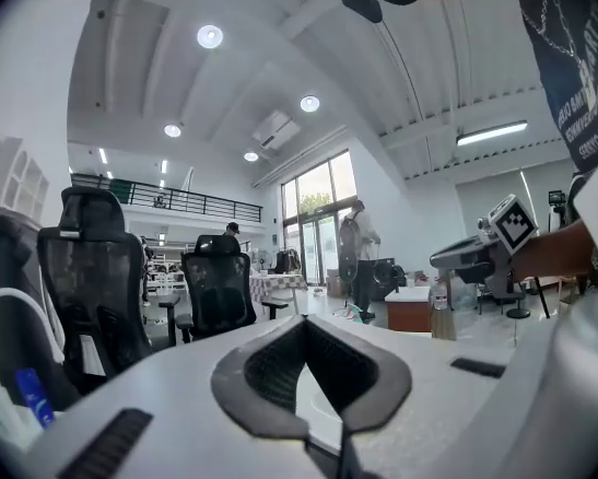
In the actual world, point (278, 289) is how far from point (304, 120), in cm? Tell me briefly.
A string stretched from point (278, 289) to point (304, 120) would measure 557.1cm.
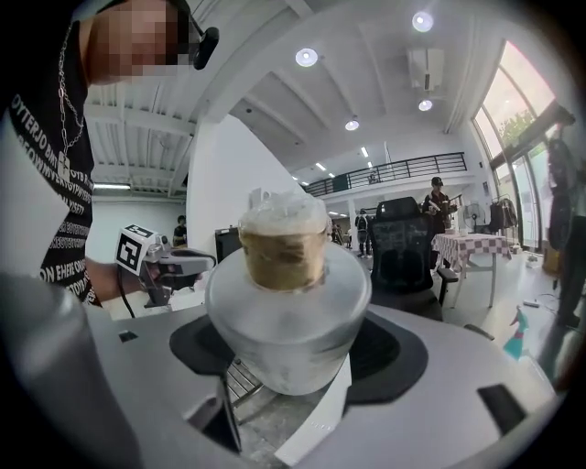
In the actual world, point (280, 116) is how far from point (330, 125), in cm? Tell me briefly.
A string stretched from point (280, 116) to point (330, 125) would measure 232.3cm.
